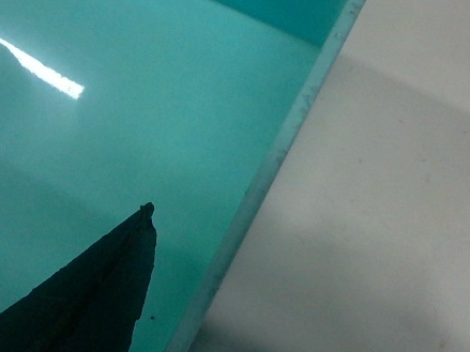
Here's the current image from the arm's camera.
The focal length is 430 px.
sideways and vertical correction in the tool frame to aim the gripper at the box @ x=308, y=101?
left by 0.006 meters, up by 0.029 meters

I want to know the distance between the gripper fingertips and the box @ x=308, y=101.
0.031 meters

